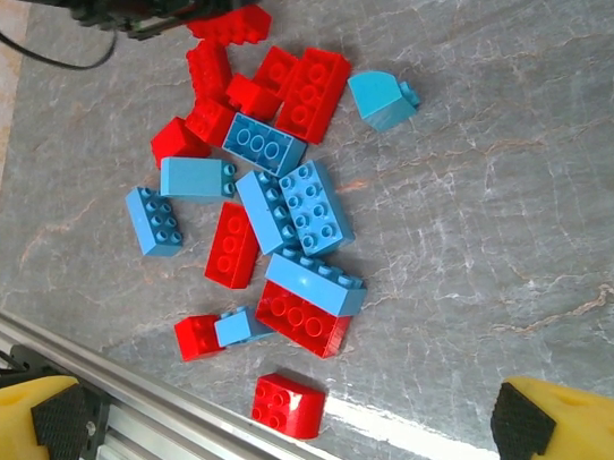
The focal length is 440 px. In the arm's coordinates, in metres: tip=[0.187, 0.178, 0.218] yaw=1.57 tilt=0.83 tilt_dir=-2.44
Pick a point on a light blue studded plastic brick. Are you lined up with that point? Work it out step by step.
Light blue studded plastic brick: pixel (257, 143)
Going straight down, the gripper lands at: (490, 331)
Offset right in the picture ≈ -0.157 m
Offset up in the picture ≈ 0.140 m
Picture right, in the arm's axes = (cos(yaw), sin(yaw)) = (cos(1.57), sin(1.57)) = (0.001, 1.000)
Picture up, in the arm's axes = (-sin(yaw), cos(yaw)) = (-1.000, 0.001)
Move = offset right * picture right + offset up * picture up = -0.157 * (0.001, 1.000) + 0.140 * (-1.000, 0.001) = (-0.140, -0.157) m
Goal = tip + move = (0.187, 0.178) + (-0.140, -0.157) = (0.047, 0.021) m
Length of the move = sqrt((-0.140)^2 + (-0.157)^2) = 0.210 m
Lined up (within 0.02 m)? 0.210 >= 0.02, so no
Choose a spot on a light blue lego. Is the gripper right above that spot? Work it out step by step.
Light blue lego: pixel (150, 210)
Going straight down, the gripper lands at: (490, 331)
Offset right in the picture ≈ -0.273 m
Offset up in the picture ≈ 0.098 m
Picture right, in the arm's axes = (cos(yaw), sin(yaw)) = (cos(1.57), sin(1.57)) = (0.001, 1.000)
Picture up, in the arm's axes = (-sin(yaw), cos(yaw)) = (-1.000, 0.001)
Move = offset right * picture right + offset up * picture up = -0.273 * (0.001, 1.000) + 0.098 * (-1.000, 0.001) = (-0.098, -0.273) m
Goal = tip + move = (0.187, 0.178) + (-0.098, -0.273) = (0.089, -0.095) m
Length of the move = sqrt((-0.098)^2 + (-0.273)^2) = 0.290 m
Lined up (within 0.02 m)? 0.290 >= 0.02, so no
